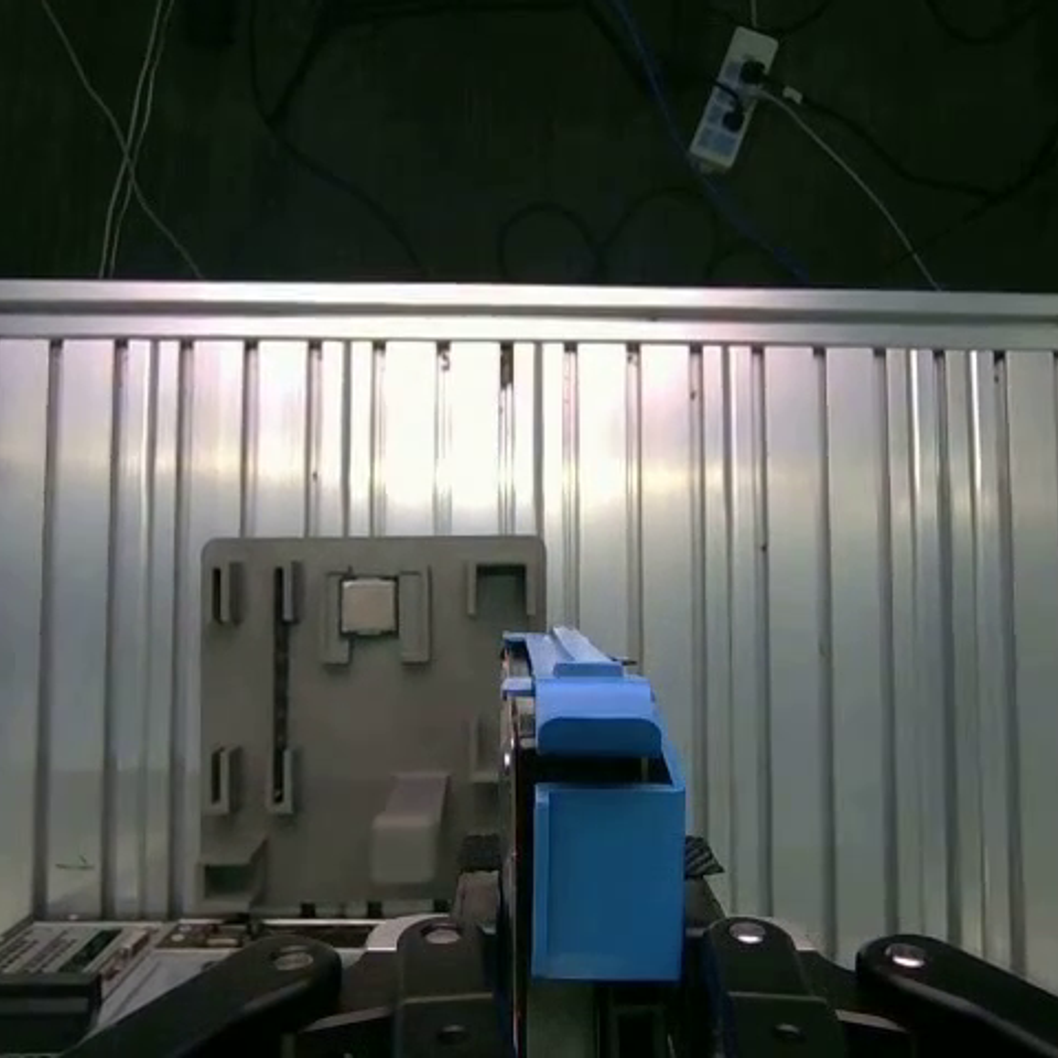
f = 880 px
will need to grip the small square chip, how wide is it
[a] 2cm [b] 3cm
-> [b]
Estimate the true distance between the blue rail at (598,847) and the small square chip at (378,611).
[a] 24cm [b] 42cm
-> [b]
